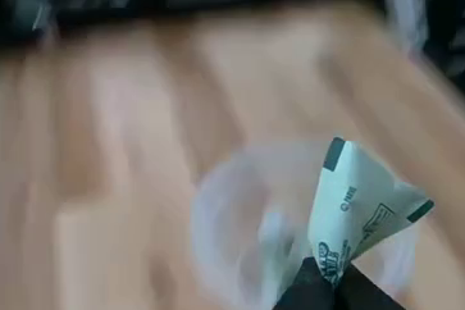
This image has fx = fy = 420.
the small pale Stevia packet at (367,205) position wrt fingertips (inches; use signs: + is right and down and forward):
(+0.3, -0.9, -0.2)
